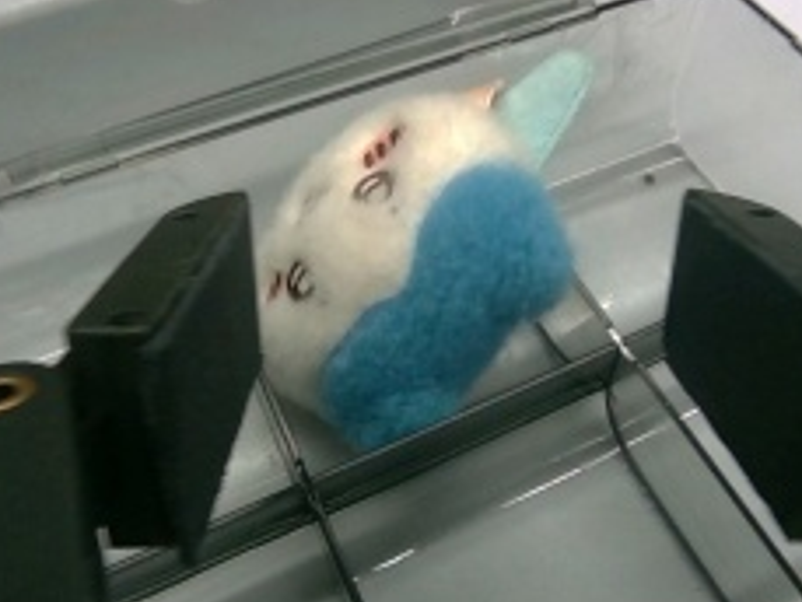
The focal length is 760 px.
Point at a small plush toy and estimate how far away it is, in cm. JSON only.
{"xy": [425, 267], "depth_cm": 12.2}
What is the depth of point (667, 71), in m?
0.18
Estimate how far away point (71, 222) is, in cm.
13.8
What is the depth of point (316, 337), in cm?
12.9
